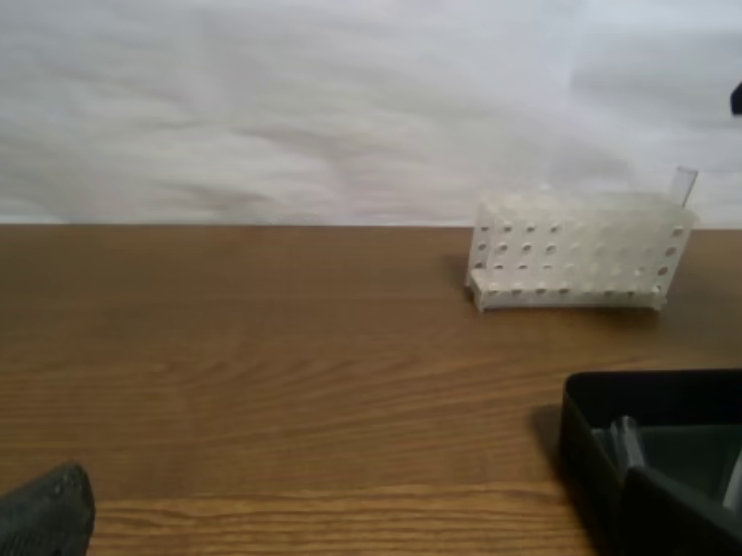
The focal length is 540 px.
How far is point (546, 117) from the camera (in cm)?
58.8
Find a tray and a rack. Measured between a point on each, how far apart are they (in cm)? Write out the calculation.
Tray: pixel (663, 515), depth ≈ 8.0 cm
Rack: pixel (581, 251), depth ≈ 46.7 cm
Offset in the image plane ≈ 17.2 cm
Depth offset = 46.7 - 8.0 = 38.7 cm
Straight-line distance = √(offset in the image plane² + depth offset²) = √(17.2² + 38.7²) = 42.4 cm
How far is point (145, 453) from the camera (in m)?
0.33
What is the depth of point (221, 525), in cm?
28.6
